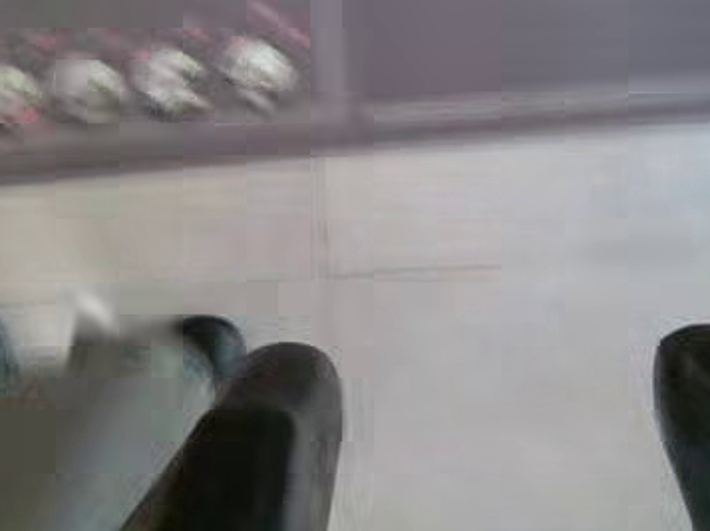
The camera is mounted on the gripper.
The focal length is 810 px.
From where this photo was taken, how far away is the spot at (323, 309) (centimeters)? Approximately 61.7 centimeters.
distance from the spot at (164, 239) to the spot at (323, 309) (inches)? It's about 5.1 inches.
